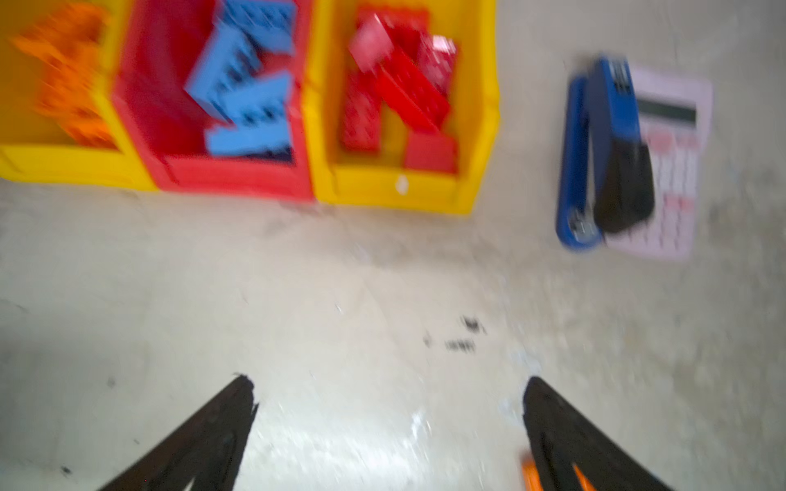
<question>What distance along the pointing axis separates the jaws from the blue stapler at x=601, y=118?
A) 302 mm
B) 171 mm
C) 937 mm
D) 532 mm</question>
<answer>B)</answer>
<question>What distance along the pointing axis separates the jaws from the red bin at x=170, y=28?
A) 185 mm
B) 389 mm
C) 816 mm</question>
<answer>A)</answer>
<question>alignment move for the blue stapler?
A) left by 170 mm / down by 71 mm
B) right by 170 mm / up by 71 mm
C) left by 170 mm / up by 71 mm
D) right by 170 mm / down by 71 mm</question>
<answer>B)</answer>
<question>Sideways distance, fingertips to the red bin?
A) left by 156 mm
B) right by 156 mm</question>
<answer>A)</answer>
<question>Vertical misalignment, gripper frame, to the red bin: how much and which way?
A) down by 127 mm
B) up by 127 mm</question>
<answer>B)</answer>
